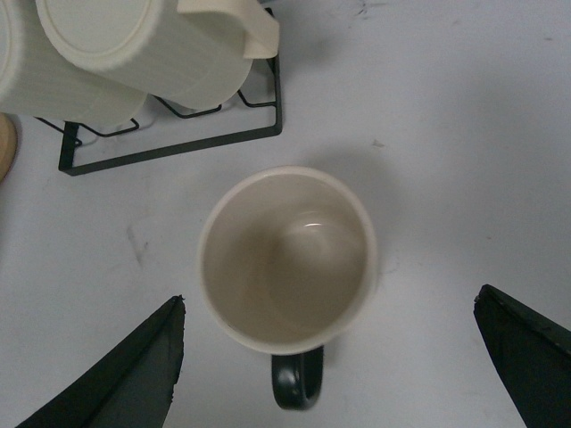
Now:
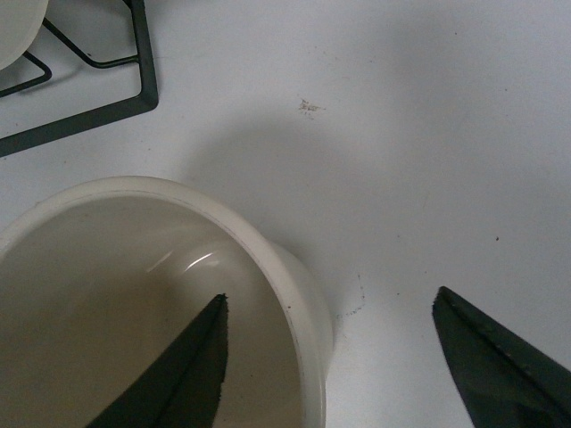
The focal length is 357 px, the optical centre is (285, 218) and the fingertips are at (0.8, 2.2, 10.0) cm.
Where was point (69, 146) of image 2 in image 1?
[221, 152]
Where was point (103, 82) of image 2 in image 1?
[249, 115]
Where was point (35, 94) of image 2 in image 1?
[205, 118]
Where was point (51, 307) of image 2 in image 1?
[234, 230]
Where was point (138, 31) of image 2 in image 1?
[277, 86]
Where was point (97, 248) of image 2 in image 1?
[259, 204]
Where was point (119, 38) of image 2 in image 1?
[261, 89]
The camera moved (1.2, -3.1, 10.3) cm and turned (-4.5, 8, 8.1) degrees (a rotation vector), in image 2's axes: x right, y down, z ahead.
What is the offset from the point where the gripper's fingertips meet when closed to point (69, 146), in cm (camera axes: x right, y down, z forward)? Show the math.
Same point in image 1: (221, 152)
Lens distortion: small
Without the rotation = (221, 152) rotated by (4.5, -8, -8.1) degrees = (155, 133)
Shift in x = 155 − 69 = 86 px
Pixels from centre = 155 − 285 = -130 px
Depth = (focal length × move right − pixels from centre × move ahead) ÷ shift = (357 × 1.2 − (-130) × 10.3) ÷ 86 = (428.4 − (-1339)) ÷ 86 = 1767.4 ÷ 86 = 20.6 cm
Right of the camera ≈ -12.7 cm
Down from the camera ≈ -4.2 cm
Offset = (right, down, depth) − fingertips = (-12.7, -4.2, 20.6) − (0.8, 2.2, 10.0) = (-13.5, -6.4, 10.6) cm
Between the fingers? no
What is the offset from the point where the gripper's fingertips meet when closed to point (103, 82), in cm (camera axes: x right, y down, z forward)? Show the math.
Same point in image 1: (249, 115)
Lens distortion: small
Without the rotation = (249, 115) rotated by (4.5, -8, -8.1) degrees = (179, 91)
Shift in x = 179 − 103 = 76 px
Pixels from centre = 179 − 285 = -106 px
Depth = (focal length × move right − pixels from centre × move ahead) ÷ shift = (357 × 1.2 − (-106) × 10.3) ÷ 76 = (428.4 − (-1091.8)) ÷ 76 = 1520.2 ÷ 76 = 20.0 cm
Right of the camera = (x − centre x) × depth ÷ focal length = (103 − 285) × 20.0 ÷ 357 = -10.2 cm
Down from the camera = (y − centre y) × depth ÷ focal length = (82 − 218) × 20.0 ÷ 357 = -7.6 cm
Offset = (right, down, depth) − fingertips = (-10.2, -7.6, 20.0) − (0.8, 2.2, 10.0) = (-11.0, -9.8, 10.0) cm
Between the fingers? no
